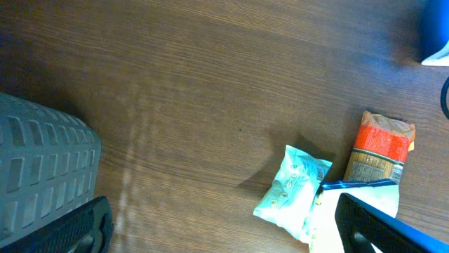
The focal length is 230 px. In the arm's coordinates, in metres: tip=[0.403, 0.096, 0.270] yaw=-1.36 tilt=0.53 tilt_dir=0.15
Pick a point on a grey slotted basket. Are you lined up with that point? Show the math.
Grey slotted basket: pixel (50, 146)
Spot straight below the gripper: (218, 160)
Offset right in the picture ≈ -0.169 m
Offset up in the picture ≈ 0.023 m
Picture right, in the arm's axes = (cos(yaw), sin(yaw)) = (cos(-1.36), sin(-1.36)) = (0.209, -0.978)
Picture up, in the arm's axes = (-sin(yaw), cos(yaw)) = (0.978, 0.209)
Move = offset right × picture right + offset up × picture up = -0.169 × (0.209, -0.978) + 0.023 × (0.978, 0.209) = (-0.013, 0.170) m
Target = tip + move = (0.403, 0.096) + (-0.013, 0.170) = (0.390, 0.266) m
Distance to move = √((-0.013)² + 0.170²) = 0.170 m
Lined up (within 0.02 m)? 0.170 ≥ 0.02, so no
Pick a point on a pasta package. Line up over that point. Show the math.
Pasta package: pixel (384, 145)
Spot straight below the gripper: (218, 160)
Offset right in the picture ≈ 0.258 m
Offset up in the picture ≈ 0.026 m
Picture right, in the arm's axes = (cos(yaw), sin(yaw)) = (cos(-1.36), sin(-1.36)) = (0.209, -0.978)
Picture up, in the arm's axes = (-sin(yaw), cos(yaw)) = (0.978, 0.209)
Move = offset right × picture right + offset up × picture up = 0.258 × (0.209, -0.978) + 0.026 × (0.978, 0.209) = (0.079, -0.247) m
Target = tip + move = (0.403, 0.096) + (0.079, -0.247) = (0.482, -0.151) m
Distance to move = √(0.079² + (-0.247)²) = 0.259 m
Lined up before the move (within 0.02 m)? 0.259 ≥ 0.02, so no
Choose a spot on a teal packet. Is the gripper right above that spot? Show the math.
Teal packet: pixel (284, 207)
Spot straight below the gripper: (218, 160)
Offset right in the picture ≈ 0.097 m
Offset up in the picture ≈ -0.067 m
Picture right, in the arm's axes = (cos(yaw), sin(yaw)) = (cos(-1.36), sin(-1.36)) = (0.209, -0.978)
Picture up, in the arm's axes = (-sin(yaw), cos(yaw)) = (0.978, 0.209)
Move = offset right × picture right + offset up × picture up = 0.097 × (0.209, -0.978) + (-0.067) × (0.978, 0.209) = (-0.045, -0.109) m
Target = tip + move = (0.403, 0.096) + (-0.045, -0.109) = (0.358, -0.013) m
Distance to move = √((-0.045)² + (-0.109)²) = 0.118 m
Lined up (within 0.02 m)? 0.118 ≥ 0.02, so no
